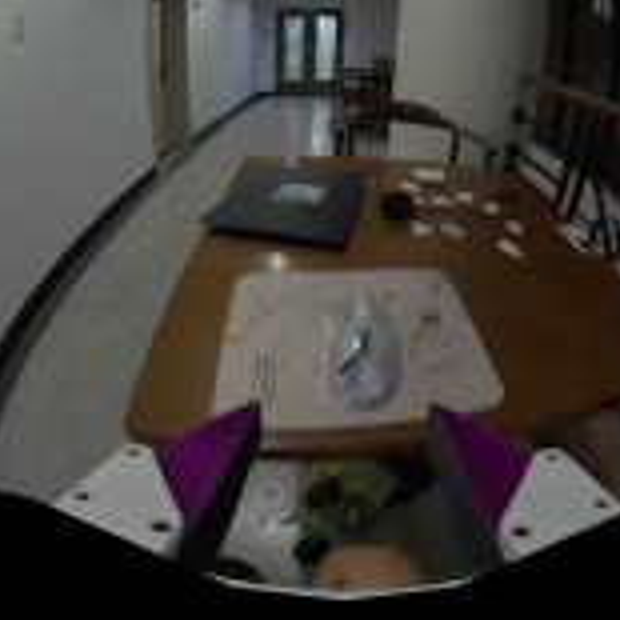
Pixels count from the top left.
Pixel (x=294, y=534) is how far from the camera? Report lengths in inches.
Around 33.1 inches.
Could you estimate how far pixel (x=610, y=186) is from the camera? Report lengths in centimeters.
Around 312.0 centimeters.
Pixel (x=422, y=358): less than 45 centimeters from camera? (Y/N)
Y.
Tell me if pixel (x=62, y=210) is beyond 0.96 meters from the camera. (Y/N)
Y.
